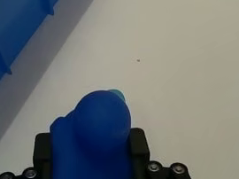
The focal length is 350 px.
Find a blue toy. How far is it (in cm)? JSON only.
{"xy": [90, 146], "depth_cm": 14.6}
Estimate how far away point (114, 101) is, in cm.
16.1
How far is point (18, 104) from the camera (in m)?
0.20
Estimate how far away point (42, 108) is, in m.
0.20
